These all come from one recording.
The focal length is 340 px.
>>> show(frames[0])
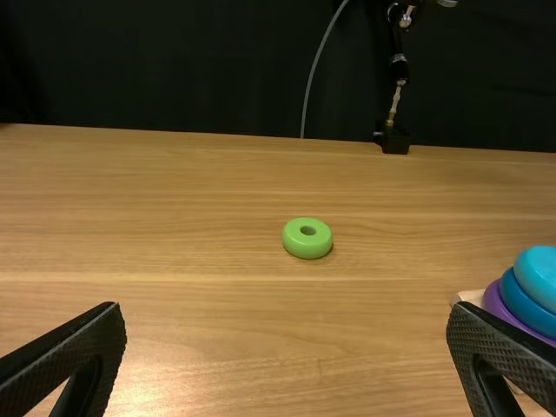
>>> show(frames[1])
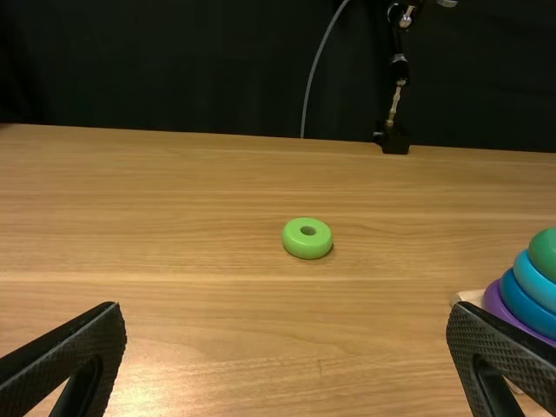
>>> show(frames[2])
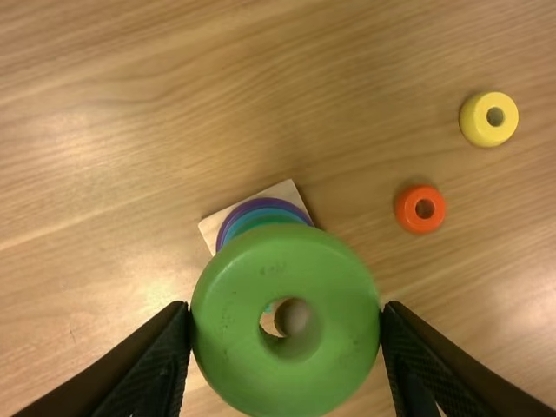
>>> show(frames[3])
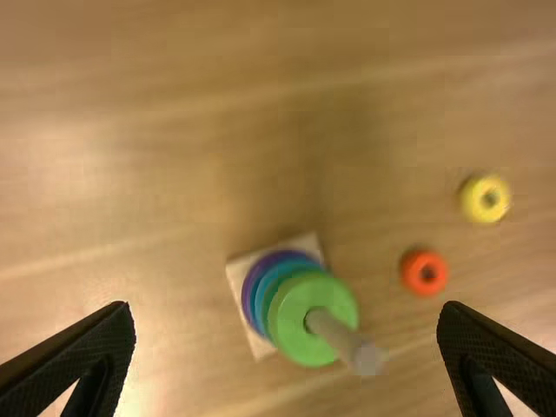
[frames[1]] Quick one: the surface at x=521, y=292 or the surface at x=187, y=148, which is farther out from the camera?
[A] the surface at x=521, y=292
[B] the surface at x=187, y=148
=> B
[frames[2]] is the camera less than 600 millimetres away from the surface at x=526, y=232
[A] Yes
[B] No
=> A
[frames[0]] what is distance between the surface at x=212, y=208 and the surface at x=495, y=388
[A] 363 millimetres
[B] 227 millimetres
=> A
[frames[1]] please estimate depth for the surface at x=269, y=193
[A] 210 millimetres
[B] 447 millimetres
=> B
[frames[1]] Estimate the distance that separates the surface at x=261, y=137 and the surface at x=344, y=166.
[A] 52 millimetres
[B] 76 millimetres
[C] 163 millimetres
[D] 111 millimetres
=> C
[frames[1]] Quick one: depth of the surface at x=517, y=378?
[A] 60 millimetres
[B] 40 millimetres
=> A
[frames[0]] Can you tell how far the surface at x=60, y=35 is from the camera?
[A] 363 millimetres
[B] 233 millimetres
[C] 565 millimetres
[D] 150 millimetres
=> C
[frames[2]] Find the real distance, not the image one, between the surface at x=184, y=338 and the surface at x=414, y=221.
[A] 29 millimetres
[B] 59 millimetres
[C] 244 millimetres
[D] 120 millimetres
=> C
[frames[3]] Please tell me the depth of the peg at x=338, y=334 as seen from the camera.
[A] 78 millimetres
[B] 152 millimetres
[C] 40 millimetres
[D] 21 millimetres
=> B
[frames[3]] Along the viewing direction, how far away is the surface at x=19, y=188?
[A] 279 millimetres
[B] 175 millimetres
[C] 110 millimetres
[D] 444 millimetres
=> A
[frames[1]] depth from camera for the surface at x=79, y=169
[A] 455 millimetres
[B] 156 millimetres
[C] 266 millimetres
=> A
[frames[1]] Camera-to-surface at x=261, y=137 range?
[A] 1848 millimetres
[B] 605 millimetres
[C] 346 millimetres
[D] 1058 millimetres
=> B
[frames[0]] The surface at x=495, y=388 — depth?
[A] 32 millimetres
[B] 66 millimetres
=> B
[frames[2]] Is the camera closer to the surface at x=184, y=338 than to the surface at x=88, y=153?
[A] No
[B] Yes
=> B
